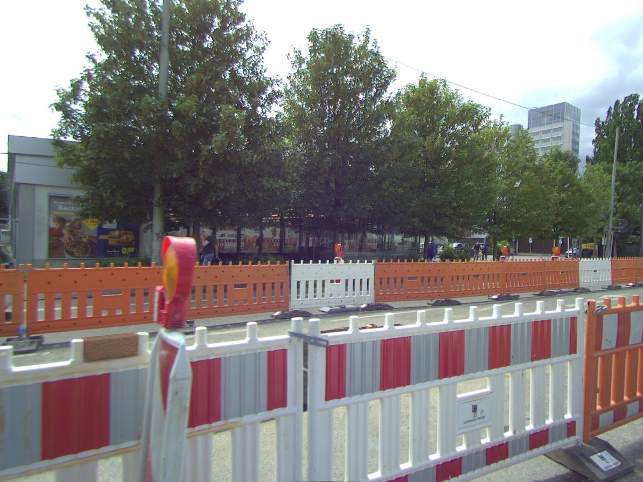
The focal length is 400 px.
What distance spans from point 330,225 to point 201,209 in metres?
5.59

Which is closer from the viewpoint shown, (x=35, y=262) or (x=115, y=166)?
(x=35, y=262)

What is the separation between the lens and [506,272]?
447 inches

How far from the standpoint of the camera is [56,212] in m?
16.3

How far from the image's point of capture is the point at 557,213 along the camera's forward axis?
27.9 m

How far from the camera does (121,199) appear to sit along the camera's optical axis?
1251cm

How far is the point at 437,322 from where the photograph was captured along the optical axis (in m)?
7.58

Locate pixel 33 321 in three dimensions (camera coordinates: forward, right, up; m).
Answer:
(5.77, -4.13, -1.11)

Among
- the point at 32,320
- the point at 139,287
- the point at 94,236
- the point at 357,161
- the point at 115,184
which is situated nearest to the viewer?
the point at 32,320

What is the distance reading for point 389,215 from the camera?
61.0 feet

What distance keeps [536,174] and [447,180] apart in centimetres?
982

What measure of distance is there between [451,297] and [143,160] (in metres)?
10.2

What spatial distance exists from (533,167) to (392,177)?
12.7 meters

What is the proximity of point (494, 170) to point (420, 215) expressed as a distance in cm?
681

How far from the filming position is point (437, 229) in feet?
68.3

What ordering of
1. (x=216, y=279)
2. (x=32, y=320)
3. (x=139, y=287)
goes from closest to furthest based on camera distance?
(x=32, y=320) → (x=139, y=287) → (x=216, y=279)

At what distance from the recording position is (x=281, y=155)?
46.5 feet

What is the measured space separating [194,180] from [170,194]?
1505 mm

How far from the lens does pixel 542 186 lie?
2356cm

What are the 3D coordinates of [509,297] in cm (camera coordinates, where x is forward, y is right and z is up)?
(1100, 530, -151)

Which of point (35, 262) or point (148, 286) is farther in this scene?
point (35, 262)

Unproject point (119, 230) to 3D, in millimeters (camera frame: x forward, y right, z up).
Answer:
(14985, -7535, 361)
